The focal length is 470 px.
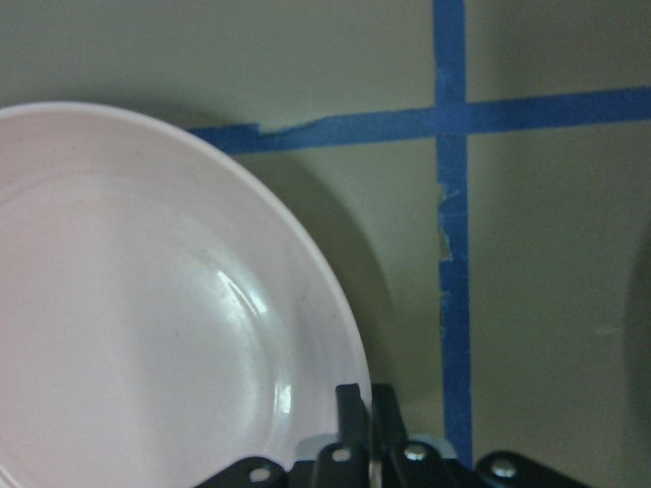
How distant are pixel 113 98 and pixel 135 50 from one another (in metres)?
0.020

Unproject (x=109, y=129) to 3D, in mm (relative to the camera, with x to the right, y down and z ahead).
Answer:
(-81, -42, 172)

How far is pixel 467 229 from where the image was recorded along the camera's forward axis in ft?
0.566

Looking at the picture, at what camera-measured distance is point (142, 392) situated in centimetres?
20.5

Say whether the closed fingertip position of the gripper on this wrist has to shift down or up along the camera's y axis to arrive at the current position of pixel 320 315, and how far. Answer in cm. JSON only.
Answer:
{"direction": "up", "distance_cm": 3.1}

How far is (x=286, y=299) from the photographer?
0.602ft

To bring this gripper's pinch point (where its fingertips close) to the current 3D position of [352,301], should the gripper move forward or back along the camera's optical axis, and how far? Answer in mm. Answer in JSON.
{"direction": "forward", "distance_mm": 23}

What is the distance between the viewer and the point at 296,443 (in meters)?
0.189

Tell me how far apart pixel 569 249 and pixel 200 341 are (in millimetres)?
148

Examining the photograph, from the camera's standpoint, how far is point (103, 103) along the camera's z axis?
0.607 ft

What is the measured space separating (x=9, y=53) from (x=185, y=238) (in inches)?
4.01

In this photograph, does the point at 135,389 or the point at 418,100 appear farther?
the point at 135,389

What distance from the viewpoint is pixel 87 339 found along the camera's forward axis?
8.04 inches

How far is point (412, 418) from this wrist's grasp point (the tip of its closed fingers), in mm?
35

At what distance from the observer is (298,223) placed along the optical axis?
17.0 cm

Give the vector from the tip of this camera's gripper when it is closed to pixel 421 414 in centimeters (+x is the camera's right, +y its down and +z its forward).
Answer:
(2.4, 0.9, 2.5)

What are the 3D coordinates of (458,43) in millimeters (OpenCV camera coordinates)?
(44, -69, 162)

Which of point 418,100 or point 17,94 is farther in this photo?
point 17,94

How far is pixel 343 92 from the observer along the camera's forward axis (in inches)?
6.76

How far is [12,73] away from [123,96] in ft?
0.161

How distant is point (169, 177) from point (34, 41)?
7.8 centimetres

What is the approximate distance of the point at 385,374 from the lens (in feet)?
0.609

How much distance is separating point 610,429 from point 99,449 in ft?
0.700

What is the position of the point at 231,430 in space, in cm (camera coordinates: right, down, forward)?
(-4.2, 8.0, 20.0)

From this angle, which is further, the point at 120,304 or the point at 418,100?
the point at 120,304
